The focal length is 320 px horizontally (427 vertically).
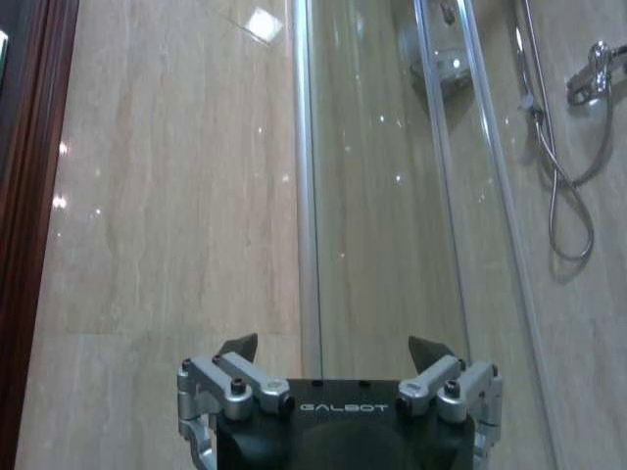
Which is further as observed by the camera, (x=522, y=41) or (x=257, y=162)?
(x=522, y=41)

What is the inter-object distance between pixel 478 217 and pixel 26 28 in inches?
31.56

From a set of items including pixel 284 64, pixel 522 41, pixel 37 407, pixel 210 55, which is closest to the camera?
pixel 37 407

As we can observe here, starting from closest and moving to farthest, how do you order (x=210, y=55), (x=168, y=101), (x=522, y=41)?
(x=168, y=101) < (x=210, y=55) < (x=522, y=41)

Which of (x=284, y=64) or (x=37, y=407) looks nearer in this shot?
(x=37, y=407)

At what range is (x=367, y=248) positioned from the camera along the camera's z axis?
2.260 feet

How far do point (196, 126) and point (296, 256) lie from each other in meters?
0.33

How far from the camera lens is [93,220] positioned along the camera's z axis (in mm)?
544

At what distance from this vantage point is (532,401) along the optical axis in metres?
0.45

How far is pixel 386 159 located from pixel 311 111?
317mm

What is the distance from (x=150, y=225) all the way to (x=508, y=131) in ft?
4.27

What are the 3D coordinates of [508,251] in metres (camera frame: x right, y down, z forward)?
(0.300, 0.016, 0.498)

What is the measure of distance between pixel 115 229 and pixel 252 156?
0.33 meters

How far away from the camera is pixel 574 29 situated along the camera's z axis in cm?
114.9

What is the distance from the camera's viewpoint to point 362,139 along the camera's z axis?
2.445 ft

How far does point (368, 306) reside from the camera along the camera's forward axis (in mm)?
666

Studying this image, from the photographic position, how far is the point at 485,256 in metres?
0.51

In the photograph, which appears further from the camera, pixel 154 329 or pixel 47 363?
pixel 154 329

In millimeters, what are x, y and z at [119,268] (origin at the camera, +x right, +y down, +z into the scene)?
(-350, 41, 554)

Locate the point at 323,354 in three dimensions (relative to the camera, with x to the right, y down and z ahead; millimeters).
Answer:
(13, 205, 740)

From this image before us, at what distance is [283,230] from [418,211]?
343 millimetres

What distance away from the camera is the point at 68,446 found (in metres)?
0.47

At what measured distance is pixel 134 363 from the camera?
1.773 feet
